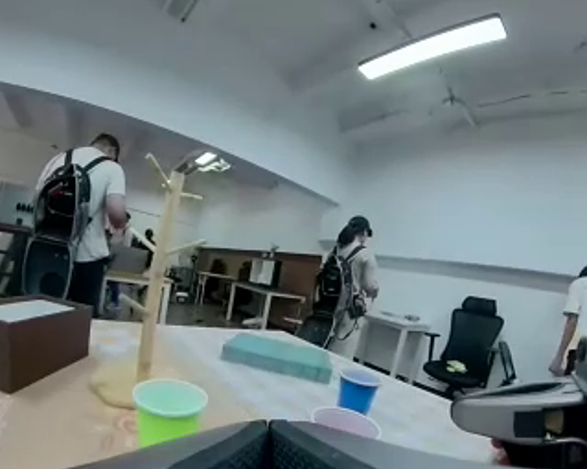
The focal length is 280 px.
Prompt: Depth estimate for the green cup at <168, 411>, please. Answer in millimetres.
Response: 208 millimetres

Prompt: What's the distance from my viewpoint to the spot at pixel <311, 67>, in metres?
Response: 3.186 metres

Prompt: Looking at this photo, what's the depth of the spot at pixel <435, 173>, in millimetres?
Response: 3243 millimetres

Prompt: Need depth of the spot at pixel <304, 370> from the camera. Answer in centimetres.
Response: 54.7 centimetres

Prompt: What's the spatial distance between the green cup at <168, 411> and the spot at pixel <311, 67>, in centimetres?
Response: 369.3 centimetres

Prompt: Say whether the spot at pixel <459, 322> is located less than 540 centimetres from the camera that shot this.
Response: yes

